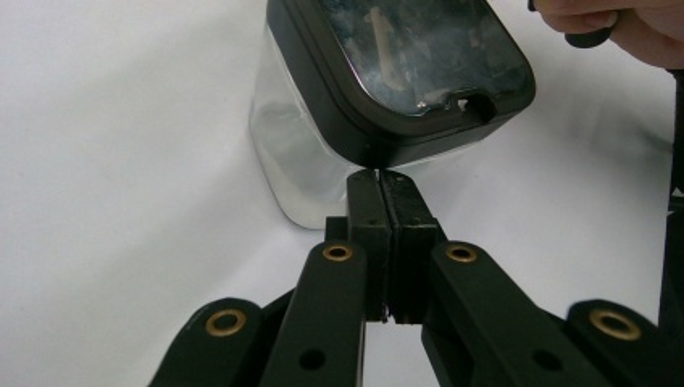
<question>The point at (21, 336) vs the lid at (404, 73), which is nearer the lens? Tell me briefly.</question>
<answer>It looks like the lid at (404, 73) is nearer.</answer>
